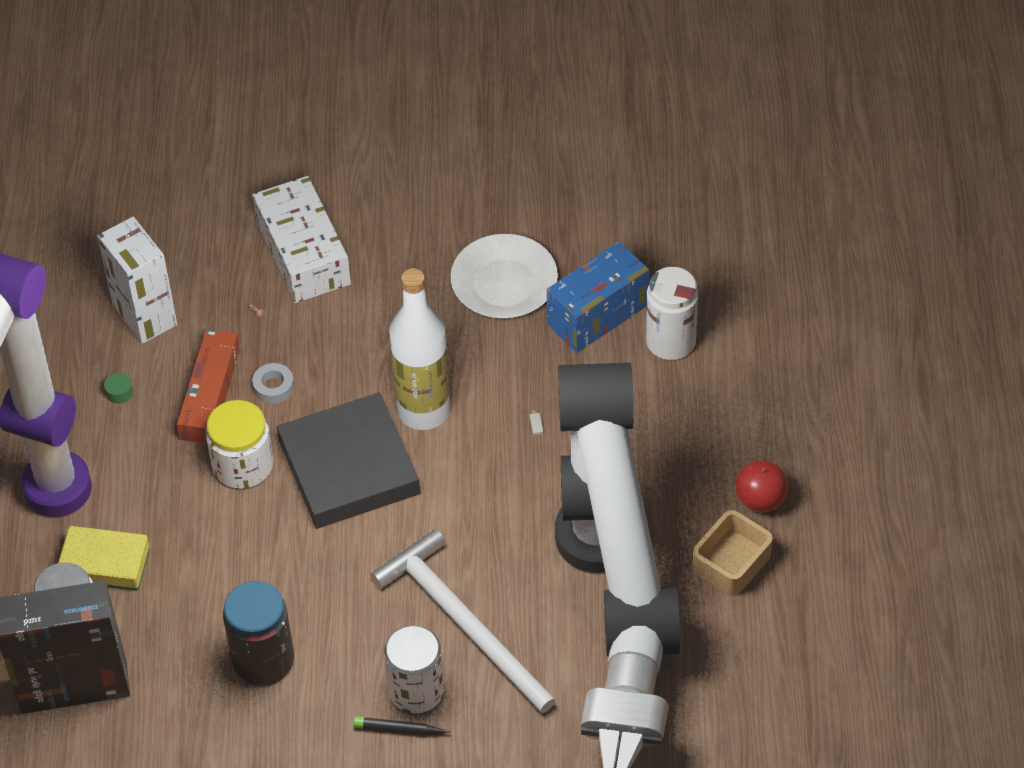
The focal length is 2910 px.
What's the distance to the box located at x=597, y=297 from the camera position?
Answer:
around 4.12 meters
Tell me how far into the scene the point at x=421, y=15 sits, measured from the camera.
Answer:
around 4.57 meters
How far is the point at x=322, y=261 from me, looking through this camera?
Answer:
around 4.20 meters
